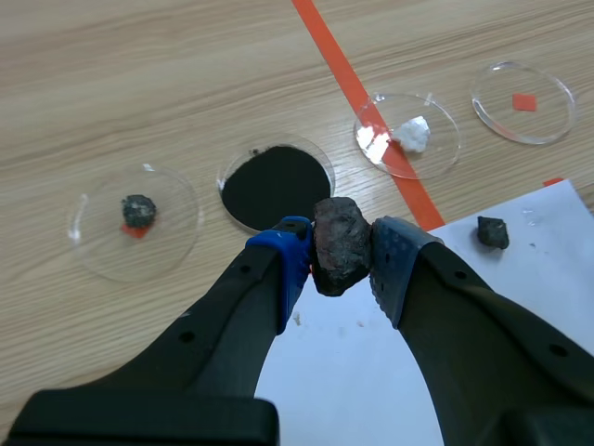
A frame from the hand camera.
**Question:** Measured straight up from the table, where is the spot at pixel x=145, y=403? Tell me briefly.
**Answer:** It's 0.192 m up.

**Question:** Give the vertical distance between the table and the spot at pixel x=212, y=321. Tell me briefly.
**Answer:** It's 0.166 m up.

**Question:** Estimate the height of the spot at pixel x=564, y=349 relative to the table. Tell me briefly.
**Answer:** Its height is 0.176 m.

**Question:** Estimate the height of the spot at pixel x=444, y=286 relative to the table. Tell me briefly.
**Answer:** It's 0.155 m up.

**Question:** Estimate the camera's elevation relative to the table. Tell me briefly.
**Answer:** The camera is at 0.249 m.

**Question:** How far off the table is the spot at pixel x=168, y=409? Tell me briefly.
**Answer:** It's 0.193 m up.

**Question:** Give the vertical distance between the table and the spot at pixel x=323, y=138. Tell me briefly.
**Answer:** It's 0.000 m up.

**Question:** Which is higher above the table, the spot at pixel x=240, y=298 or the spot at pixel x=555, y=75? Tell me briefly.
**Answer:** It's the spot at pixel x=240, y=298.

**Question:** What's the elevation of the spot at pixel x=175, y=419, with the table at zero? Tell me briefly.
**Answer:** It's 0.194 m up.

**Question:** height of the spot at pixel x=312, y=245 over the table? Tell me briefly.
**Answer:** It's 0.117 m up.

